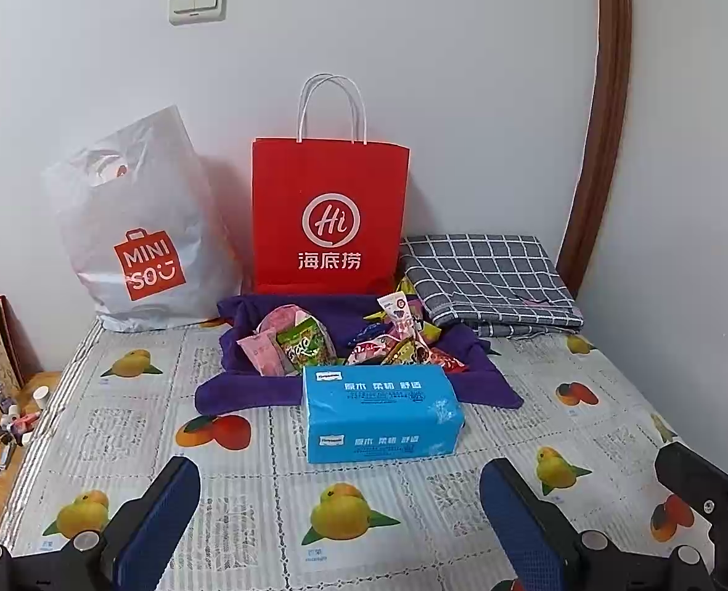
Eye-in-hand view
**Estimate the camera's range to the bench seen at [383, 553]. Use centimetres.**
25.4

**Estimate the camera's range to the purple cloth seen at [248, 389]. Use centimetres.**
38.6

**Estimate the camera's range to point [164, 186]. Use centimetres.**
41.8

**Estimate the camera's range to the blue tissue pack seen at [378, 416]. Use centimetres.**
33.0

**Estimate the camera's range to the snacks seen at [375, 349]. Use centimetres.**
46.2

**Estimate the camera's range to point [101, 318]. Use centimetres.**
49.7

